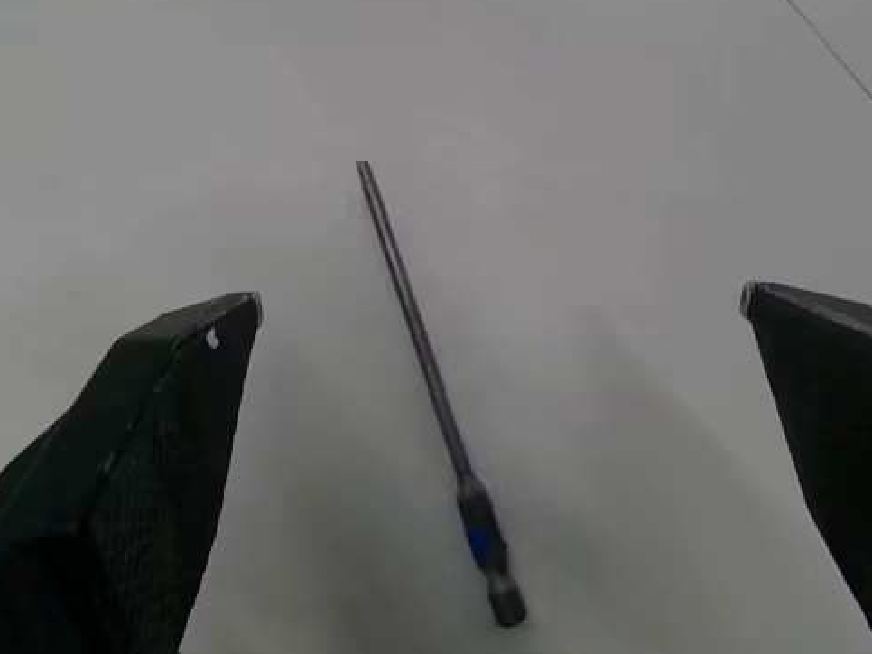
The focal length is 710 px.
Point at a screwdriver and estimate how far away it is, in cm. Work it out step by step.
Pixel: (484, 537)
Edge pixels: (357, 168), (515, 625)
Size in the image = √((515 − 357)² + (625 − 168)²) = 484 px
True size ≈ 10.2 cm
Distance = focal length × true size ÷ size in the image = 710 × 10.2 ÷ 484 = 15.0 cm
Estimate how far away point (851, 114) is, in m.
0.240
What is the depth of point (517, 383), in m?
0.157
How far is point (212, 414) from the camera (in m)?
0.084
